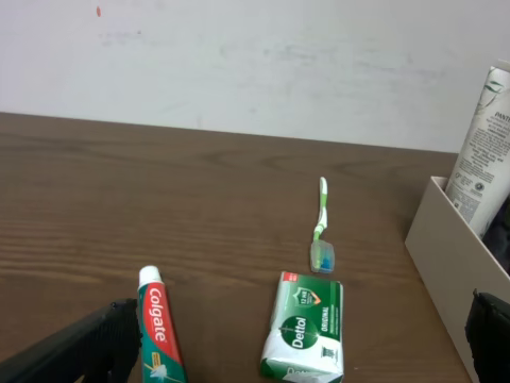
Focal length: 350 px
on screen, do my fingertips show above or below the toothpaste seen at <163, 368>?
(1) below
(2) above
(2)
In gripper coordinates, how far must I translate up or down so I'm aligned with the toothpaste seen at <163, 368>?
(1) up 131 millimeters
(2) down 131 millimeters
(2)
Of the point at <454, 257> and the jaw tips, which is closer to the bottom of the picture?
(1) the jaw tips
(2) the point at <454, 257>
(1)
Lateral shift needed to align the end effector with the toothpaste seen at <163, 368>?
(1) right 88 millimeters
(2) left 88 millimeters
(2)
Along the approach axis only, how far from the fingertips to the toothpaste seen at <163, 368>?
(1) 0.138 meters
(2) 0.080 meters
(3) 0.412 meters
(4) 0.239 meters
(2)
